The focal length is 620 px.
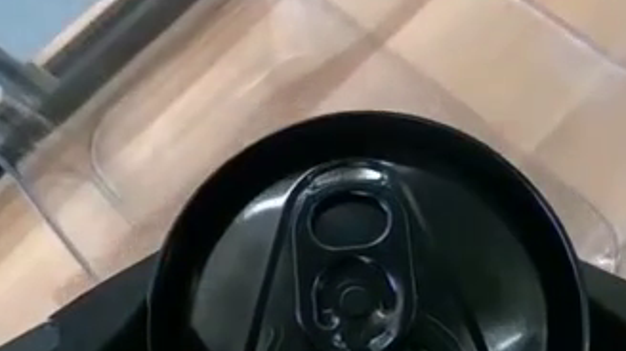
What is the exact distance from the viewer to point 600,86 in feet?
0.920

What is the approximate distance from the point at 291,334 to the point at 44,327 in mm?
30

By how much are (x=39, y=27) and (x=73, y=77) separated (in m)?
0.035

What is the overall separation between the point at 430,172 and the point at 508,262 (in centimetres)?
1.6

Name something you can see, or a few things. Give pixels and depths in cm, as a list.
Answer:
- can (367, 332): 7.7 cm

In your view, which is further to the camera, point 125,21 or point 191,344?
point 125,21

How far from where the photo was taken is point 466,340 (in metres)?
0.079

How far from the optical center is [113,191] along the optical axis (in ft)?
0.988

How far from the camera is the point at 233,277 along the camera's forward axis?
0.278ft

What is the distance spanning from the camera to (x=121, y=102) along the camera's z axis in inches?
12.47

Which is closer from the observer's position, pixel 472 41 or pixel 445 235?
pixel 445 235

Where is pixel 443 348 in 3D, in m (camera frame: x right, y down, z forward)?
(0.016, 0.022, 0.078)

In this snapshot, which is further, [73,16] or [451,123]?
[73,16]

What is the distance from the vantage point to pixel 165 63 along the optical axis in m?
0.320

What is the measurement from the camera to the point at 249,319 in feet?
0.270

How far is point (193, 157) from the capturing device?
0.300m

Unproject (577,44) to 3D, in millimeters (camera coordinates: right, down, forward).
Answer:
(124, -61, 289)

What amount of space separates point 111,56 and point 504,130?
200mm
